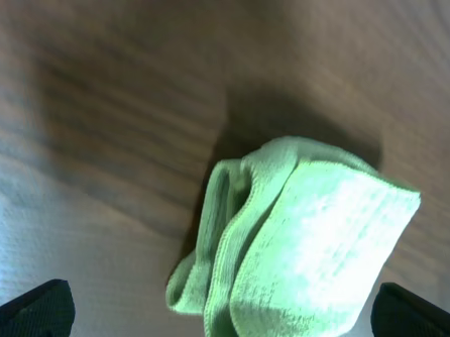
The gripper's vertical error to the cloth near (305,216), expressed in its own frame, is 2.5 cm down.
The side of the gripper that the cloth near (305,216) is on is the right.
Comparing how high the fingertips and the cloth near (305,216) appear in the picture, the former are lower.
